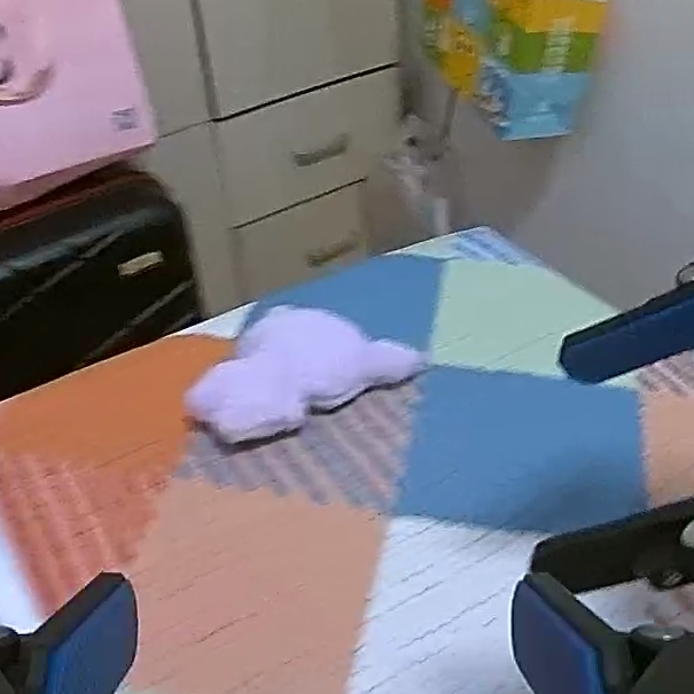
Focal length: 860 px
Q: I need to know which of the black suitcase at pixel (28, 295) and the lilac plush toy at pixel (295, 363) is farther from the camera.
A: I think the black suitcase.
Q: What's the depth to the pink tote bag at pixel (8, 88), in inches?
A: 35.8 inches.
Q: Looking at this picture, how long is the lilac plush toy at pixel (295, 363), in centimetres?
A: Looks like 10.7 centimetres.
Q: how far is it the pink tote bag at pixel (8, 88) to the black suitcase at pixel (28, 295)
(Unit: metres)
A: That's roughly 0.245 metres.
